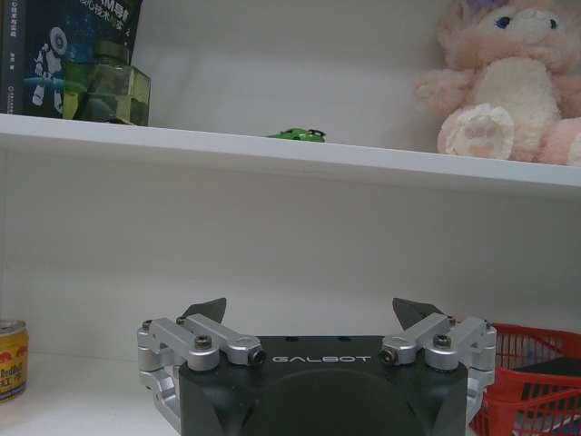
Which is closest to the camera between point 31,54 and point 16,242?
A. point 31,54
B. point 16,242
A.

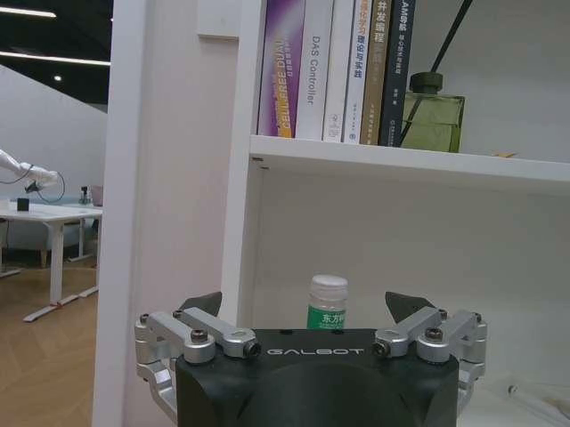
Which is closest to the camera between point 462,110 and point 55,20?
A. point 462,110
B. point 55,20
A.

